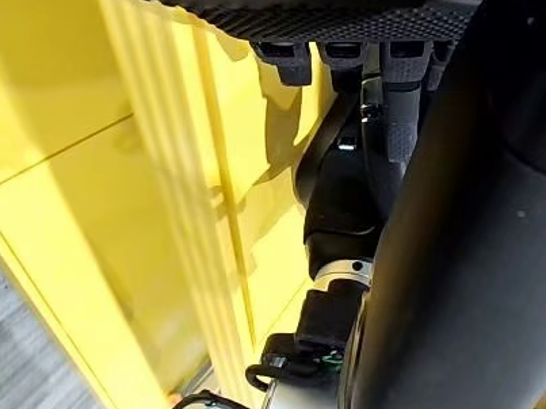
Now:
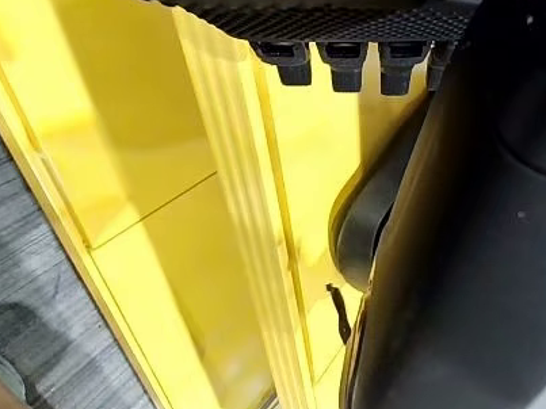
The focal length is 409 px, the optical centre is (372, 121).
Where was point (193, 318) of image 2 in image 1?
[113, 277]
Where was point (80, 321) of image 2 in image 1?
out of view
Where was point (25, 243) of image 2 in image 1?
out of view
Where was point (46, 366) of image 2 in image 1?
out of view
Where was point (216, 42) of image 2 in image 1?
out of view
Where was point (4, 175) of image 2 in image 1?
out of view
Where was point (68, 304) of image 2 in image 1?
out of view
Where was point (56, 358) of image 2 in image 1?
out of view
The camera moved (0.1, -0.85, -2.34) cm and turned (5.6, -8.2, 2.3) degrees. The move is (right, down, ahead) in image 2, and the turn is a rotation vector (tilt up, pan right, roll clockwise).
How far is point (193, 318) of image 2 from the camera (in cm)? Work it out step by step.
Same point in image 1: (113, 277)
Lens distortion: small
Without the rotation = (113, 277) rotated by (-5.6, 8.2, -2.3) degrees = (187, 320)
Disparity in x = 187 − 193 = -6 px, too small to triangulate
Depth ≈ 70.5 cm
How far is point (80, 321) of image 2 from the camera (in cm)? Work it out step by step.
Same point in image 1: out of view, so can't triangulate
Depth ≈ 72.2 cm
